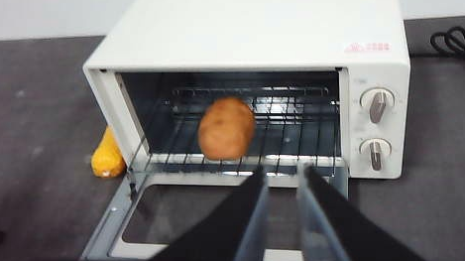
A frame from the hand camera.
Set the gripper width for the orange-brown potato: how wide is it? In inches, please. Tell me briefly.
I'd say 2.5 in.

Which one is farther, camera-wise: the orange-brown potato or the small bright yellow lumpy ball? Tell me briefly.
The small bright yellow lumpy ball is more distant.

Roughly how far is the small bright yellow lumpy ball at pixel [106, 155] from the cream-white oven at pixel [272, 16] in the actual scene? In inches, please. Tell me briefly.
About 11.9 in apart.

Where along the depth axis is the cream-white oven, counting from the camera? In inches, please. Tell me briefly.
Roughly 21.9 in.

